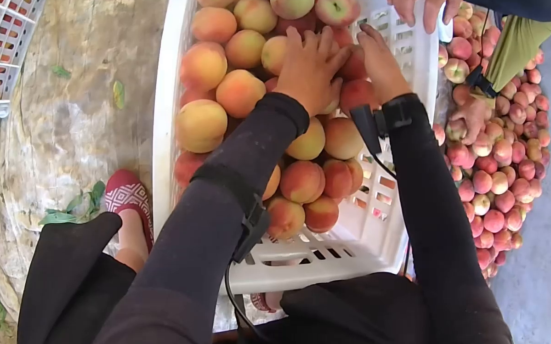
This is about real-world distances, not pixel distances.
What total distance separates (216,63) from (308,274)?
0.997ft

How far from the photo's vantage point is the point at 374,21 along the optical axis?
44.4cm

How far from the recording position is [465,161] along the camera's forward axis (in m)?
0.686

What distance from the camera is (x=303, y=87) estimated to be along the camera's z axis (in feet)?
1.163

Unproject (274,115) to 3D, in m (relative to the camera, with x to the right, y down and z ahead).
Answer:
(-0.001, -0.062, 0.304)

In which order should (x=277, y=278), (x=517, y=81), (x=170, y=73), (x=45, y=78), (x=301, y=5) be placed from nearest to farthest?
(x=170, y=73)
(x=277, y=278)
(x=301, y=5)
(x=45, y=78)
(x=517, y=81)

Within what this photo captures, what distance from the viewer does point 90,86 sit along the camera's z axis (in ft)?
1.528

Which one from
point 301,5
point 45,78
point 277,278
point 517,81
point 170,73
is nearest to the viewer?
point 170,73

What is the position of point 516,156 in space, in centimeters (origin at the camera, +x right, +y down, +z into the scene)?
(80.9, -7.5, 68.7)

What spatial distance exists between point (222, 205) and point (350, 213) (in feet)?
1.079

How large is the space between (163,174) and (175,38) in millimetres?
136

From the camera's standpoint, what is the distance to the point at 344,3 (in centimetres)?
38.5

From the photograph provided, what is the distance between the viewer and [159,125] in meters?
0.255

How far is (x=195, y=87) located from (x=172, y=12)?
0.145 m

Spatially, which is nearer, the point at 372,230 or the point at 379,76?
the point at 379,76

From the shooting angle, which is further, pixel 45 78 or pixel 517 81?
pixel 517 81

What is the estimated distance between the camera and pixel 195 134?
349mm

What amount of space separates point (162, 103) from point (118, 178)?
34.4cm

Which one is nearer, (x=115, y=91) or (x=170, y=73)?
(x=170, y=73)

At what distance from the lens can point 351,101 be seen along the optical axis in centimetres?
42.3

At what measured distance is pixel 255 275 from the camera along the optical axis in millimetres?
339

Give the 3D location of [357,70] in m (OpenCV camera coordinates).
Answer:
(0.132, -0.165, 0.422)

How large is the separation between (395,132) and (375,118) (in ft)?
0.115
